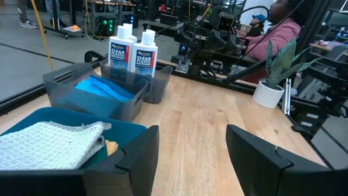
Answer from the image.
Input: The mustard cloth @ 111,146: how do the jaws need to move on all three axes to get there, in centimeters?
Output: Left by 10.8 cm / down by 10.4 cm / forward by 13.1 cm.
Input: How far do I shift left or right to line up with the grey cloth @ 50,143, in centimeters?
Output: Left by 15.6 cm.
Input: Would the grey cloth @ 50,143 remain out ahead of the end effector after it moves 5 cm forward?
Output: Yes.
